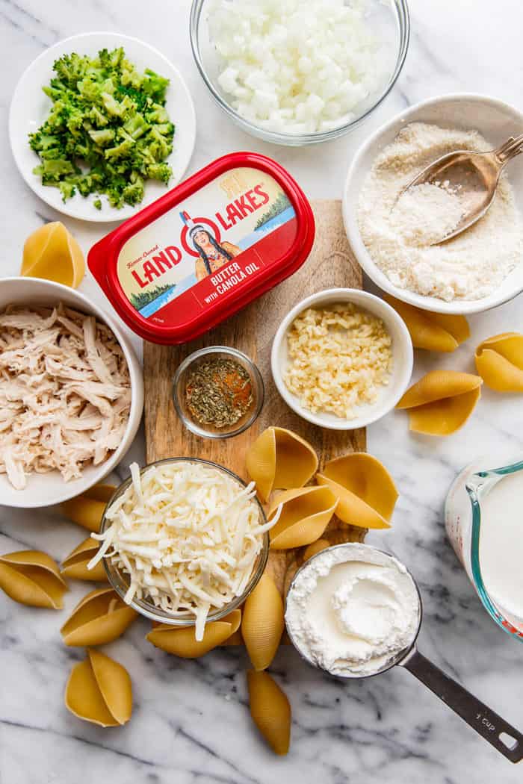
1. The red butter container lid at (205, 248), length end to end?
~13.6 centimetres
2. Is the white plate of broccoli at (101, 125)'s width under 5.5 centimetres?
no
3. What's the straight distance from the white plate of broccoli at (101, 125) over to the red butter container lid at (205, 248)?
~11.6 centimetres
